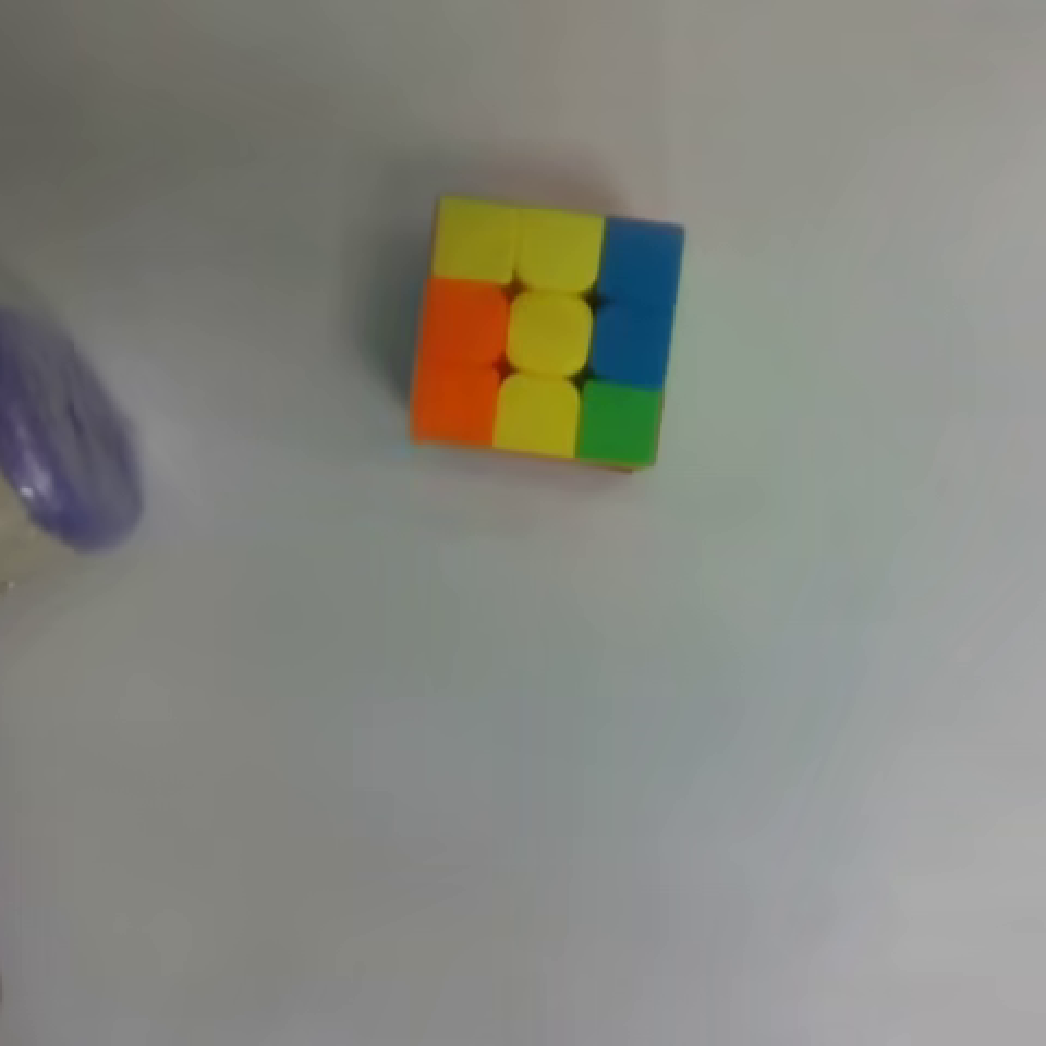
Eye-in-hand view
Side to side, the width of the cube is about 5.5 centimetres.
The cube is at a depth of 30.0 centimetres.
